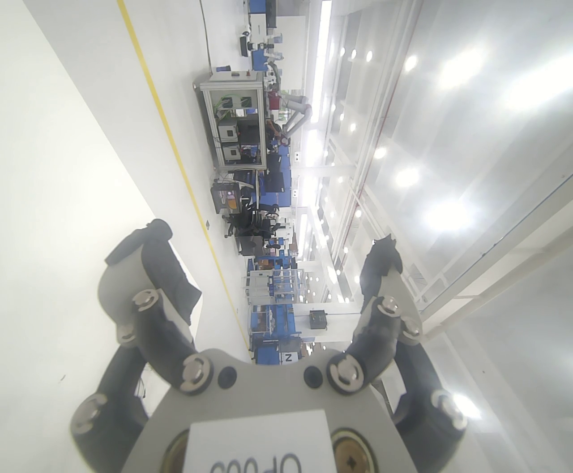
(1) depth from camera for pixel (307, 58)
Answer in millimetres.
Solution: 4930 millimetres.
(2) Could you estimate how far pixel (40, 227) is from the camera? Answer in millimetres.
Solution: 289 millimetres.
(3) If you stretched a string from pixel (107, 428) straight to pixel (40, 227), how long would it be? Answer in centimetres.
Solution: 38 centimetres.
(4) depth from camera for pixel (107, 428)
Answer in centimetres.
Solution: 6 centimetres.
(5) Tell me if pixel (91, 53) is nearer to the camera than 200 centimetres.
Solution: Yes.
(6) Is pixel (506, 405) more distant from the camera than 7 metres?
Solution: No.
